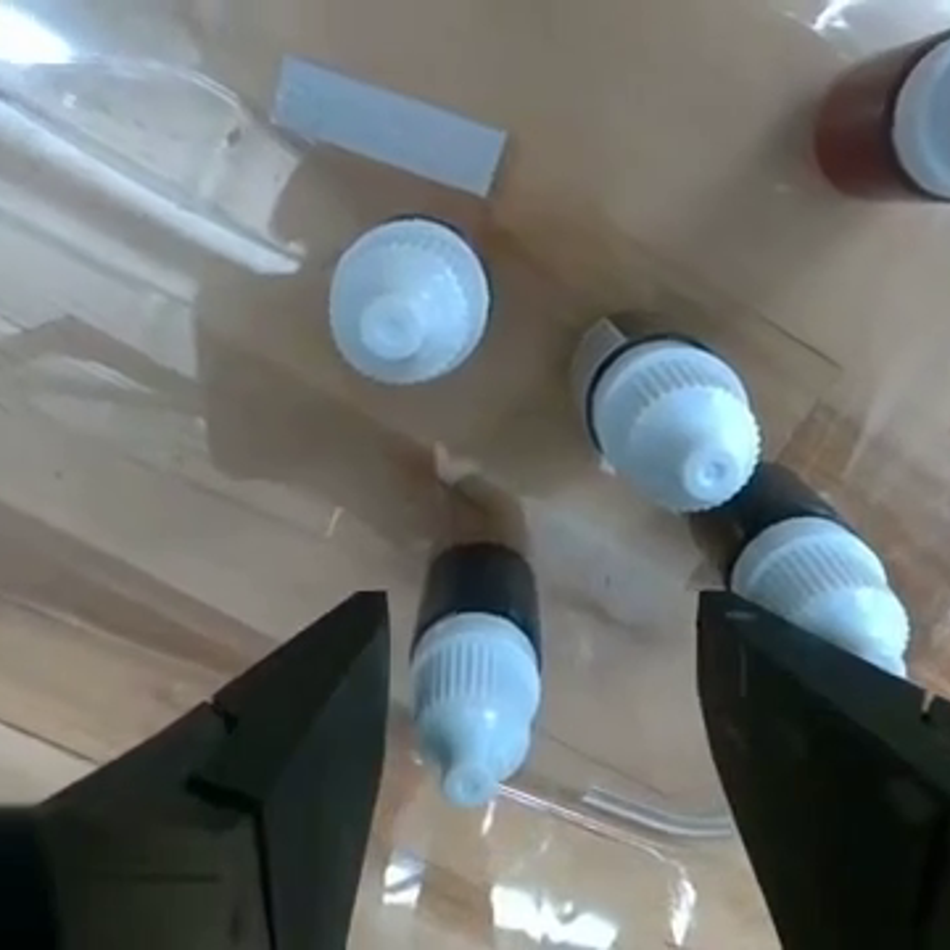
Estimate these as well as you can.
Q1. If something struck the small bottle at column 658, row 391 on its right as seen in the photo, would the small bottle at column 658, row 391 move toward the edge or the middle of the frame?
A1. the middle

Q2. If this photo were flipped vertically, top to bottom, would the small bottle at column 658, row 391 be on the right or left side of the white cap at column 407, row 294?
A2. right

